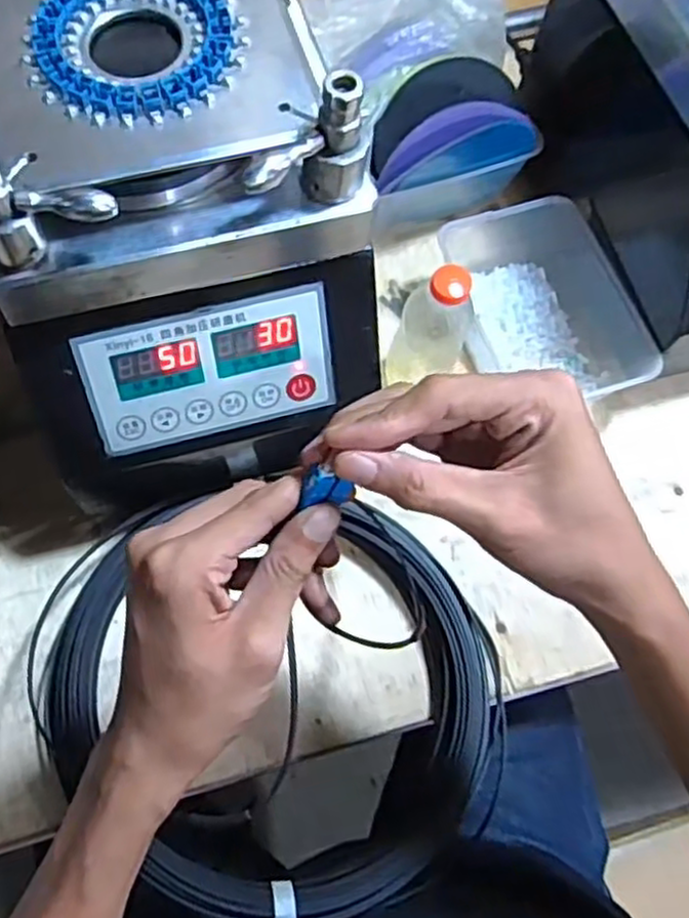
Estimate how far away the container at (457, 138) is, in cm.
62.4
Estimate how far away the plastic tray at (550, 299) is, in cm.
61.0
